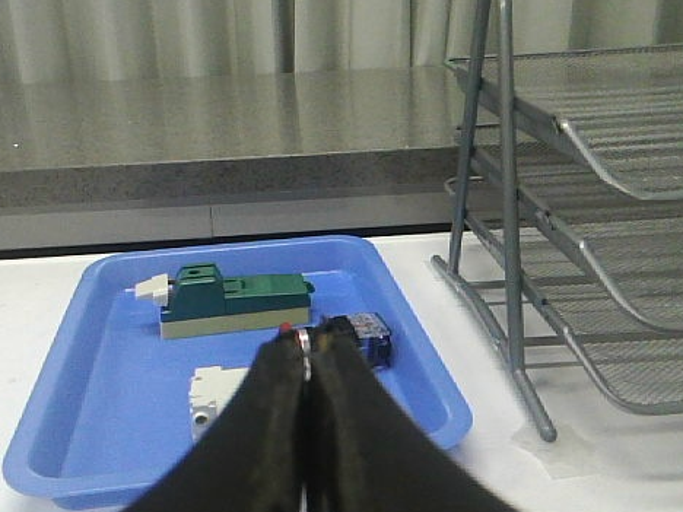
Given the point at x=631, y=363 and the point at x=562, y=503, the farther one from the lens is the point at x=631, y=363.
Given the point at x=294, y=435 and the point at x=346, y=43, the farther one from the lens is the point at x=346, y=43.
Given the point at x=645, y=467 and the point at x=143, y=400, the farther one from the lens is the point at x=143, y=400.
Taking depth into account, the point at x=645, y=467 and the point at x=346, y=43 are 101.9 centimeters apart.
